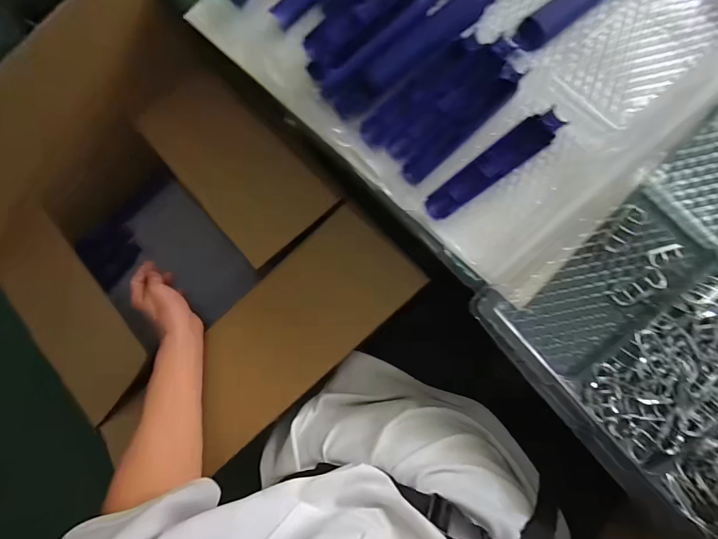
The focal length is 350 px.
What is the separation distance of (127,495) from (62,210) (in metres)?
0.52

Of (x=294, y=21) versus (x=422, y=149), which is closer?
(x=422, y=149)

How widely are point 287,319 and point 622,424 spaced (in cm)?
40.9

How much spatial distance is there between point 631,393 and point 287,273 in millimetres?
431

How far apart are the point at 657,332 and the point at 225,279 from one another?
591mm

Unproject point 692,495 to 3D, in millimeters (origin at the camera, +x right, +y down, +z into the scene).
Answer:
(299, 203, 306)

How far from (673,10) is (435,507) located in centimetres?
58.5

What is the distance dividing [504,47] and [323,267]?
1.152ft

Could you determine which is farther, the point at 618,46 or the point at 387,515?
the point at 618,46

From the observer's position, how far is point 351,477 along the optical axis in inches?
12.12

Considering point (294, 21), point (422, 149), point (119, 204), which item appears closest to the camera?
point (422, 149)

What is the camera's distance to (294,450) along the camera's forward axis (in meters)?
0.40

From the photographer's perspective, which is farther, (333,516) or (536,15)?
(536,15)

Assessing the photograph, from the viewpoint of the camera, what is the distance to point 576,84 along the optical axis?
0.39 m

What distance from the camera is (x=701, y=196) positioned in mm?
365

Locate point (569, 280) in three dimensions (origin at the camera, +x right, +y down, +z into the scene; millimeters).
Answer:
(223, 11, 366)

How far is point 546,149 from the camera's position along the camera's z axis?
1.274ft

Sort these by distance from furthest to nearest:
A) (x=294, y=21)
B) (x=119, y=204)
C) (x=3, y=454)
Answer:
(x=119, y=204)
(x=3, y=454)
(x=294, y=21)

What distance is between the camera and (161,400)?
1.379 ft

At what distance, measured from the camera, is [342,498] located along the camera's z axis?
289mm

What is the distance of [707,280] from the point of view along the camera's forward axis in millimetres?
336

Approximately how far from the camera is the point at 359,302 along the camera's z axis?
52.9 cm

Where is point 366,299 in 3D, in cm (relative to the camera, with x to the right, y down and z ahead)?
(1.1, 4.6, 52.9)
